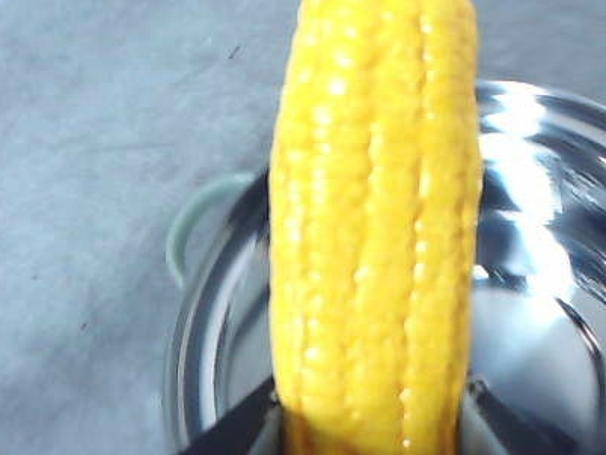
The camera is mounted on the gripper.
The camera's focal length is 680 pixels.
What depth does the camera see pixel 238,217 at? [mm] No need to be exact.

That's 317 millimetres.

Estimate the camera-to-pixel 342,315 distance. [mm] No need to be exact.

117 millimetres from the camera.

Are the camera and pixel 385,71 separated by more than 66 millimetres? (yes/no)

Yes.

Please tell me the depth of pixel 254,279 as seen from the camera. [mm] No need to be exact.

Depth: 318 millimetres.

